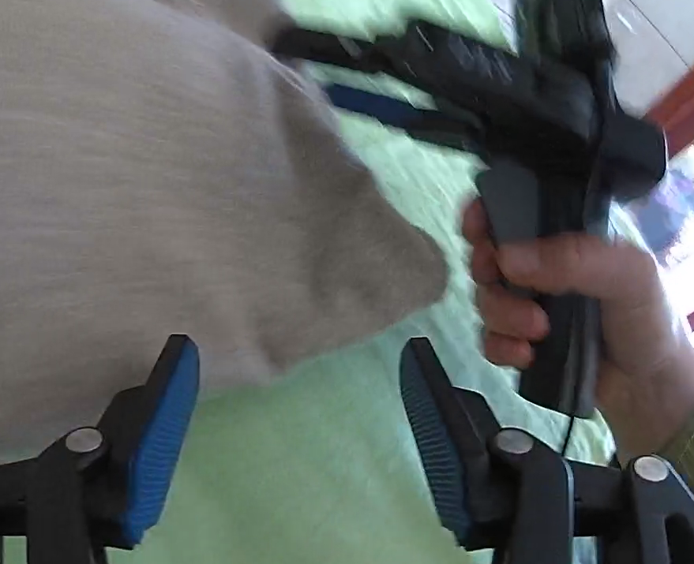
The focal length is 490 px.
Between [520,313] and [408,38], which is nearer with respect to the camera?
[408,38]

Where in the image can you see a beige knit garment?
(56, 166)

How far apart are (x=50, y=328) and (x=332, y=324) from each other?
0.364 feet

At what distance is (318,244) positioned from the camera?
205mm

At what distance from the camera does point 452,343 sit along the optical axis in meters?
0.26

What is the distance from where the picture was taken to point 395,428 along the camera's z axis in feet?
0.66

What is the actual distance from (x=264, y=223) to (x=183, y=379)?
3.78 inches

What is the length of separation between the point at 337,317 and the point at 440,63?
4.25 inches

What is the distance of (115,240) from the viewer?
14.3 centimetres

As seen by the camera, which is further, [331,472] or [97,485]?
[331,472]

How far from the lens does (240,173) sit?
0.18m

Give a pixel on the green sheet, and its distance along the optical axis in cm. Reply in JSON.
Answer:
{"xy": [309, 520], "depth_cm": 16.6}

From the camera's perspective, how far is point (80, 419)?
128mm

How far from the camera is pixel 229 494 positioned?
0.16m

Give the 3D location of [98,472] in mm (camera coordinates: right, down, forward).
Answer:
(-41, 34, 71)

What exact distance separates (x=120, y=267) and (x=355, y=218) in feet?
0.35

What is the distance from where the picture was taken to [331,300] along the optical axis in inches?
7.96

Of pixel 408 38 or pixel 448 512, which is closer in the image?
pixel 448 512

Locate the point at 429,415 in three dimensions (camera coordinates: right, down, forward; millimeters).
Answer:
(17, 28, 98)
